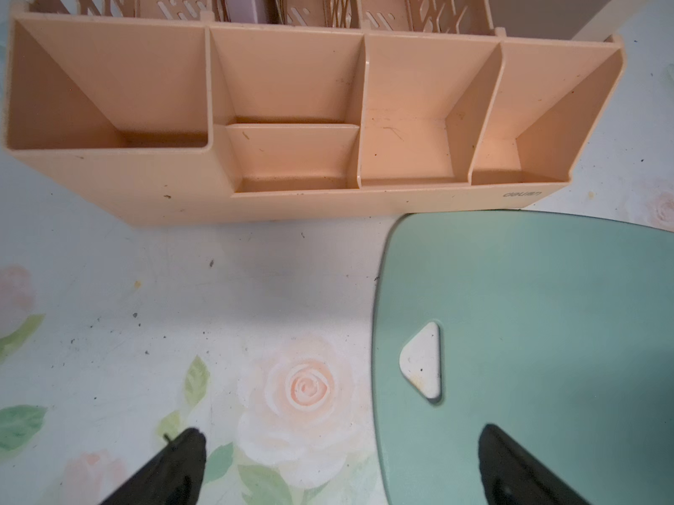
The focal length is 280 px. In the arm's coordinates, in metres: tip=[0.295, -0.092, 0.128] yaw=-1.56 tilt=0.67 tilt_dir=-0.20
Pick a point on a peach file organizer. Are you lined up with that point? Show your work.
Peach file organizer: pixel (295, 131)
Spot straight below the gripper: (318, 365)
Gap right in the picture ≈ -0.021 m
Gap up in the picture ≈ 0.133 m
Picture right, in the arm's axes = (cos(yaw), sin(yaw)) = (cos(-1.56), sin(-1.56)) = (0.011, -1.000)
Picture up, in the arm's axes = (-sin(yaw), cos(yaw)) = (1.000, 0.011)
Move = gap right × picture right + gap up × picture up = -0.021 × (0.011, -1.000) + 0.133 × (1.000, 0.011) = (0.133, 0.022) m
Goal = tip + move = (0.295, -0.092) + (0.133, 0.022) = (0.428, -0.070) m
Distance to move = √(0.133² + 0.022²) = 0.135 m
Lined up (within 0.02 m)? 0.135 ≥ 0.02, so no
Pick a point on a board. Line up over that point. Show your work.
Board: pixel (558, 327)
Spot straight below the gripper: (318, 365)
Gap right in the picture ≈ 0.205 m
Gap up in the picture ≈ 0.024 m
Picture right, in the arm's axes = (cos(yaw), sin(yaw)) = (cos(-1.56), sin(-1.56)) = (0.011, -1.000)
Picture up, in the arm's axes = (-sin(yaw), cos(yaw)) = (1.000, 0.011)
Move = gap right × picture right + gap up × picture up = 0.205 × (0.011, -1.000) + 0.024 × (1.000, 0.011) = (0.026, -0.205) m
Goal = tip + move = (0.295, -0.092) + (0.026, -0.205) = (0.321, -0.297) m
Distance to move = √(0.026² + (-0.205)²) = 0.207 m
Lined up before the move (within 0.02 m)? 0.207 ≥ 0.02, so no
